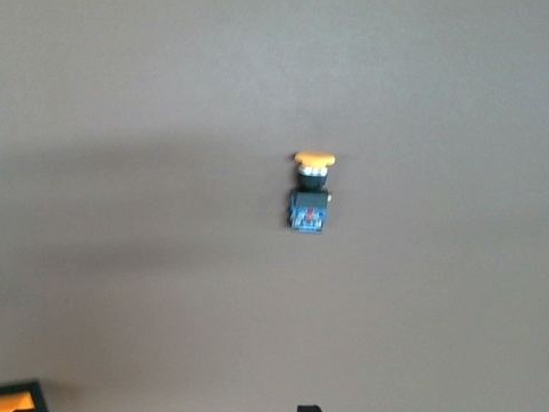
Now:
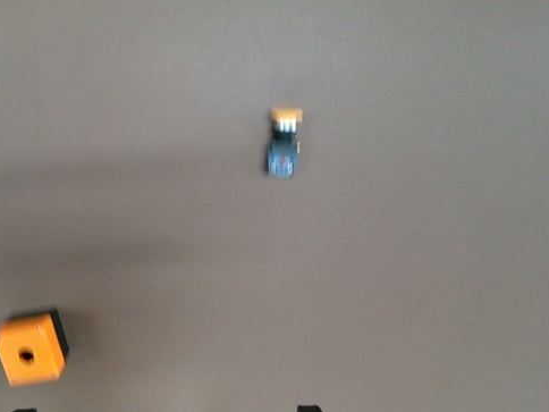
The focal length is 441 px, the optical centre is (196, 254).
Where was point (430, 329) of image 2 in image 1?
[487, 406]
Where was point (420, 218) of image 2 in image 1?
[478, 277]
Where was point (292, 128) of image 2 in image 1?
[321, 173]
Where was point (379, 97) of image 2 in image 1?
[430, 131]
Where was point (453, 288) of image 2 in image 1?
[517, 359]
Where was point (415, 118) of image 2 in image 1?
[476, 157]
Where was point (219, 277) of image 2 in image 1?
[231, 346]
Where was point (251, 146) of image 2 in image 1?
[270, 193]
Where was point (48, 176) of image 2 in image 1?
[23, 230]
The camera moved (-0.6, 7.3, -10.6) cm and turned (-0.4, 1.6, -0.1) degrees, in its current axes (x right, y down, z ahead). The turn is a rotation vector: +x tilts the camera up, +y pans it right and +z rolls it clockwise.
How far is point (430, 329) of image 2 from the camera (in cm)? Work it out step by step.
In image 1: (487, 406)
Lens distortion: small
Without the rotation = (487, 406) rotated by (0.4, -1.6, 0.1) degrees = (469, 400)
Shift in y = 400 - 329 = 71 px
Pixels from centre = 400 - 254 = 146 px
Depth = (focal length × move down - pixels from centre × move ahead) / shift = (441 × 7.3 - 146 × (-10.6)) / 71 = (3219.3 - (-1547.6)) / 71 = 4766.9 / 71 = 67.1 cm
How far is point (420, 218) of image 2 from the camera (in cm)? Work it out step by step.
In image 1: (478, 277)
Lens distortion: small
Without the rotation = (478, 277) rotated by (0.4, -1.6, 0.1) degrees = (461, 274)
Shift in y = 274 - 218 = 56 px
Pixels from centre = 274 - 254 = 20 px
Depth = (focal length × move down - pixels from centre × move ahead) / shift = (441 × 7.3 - 20 × (-10.6)) / 56 = (3219.3 - (-212)) / 56 = 3431.3 / 56 = 61.3 cm
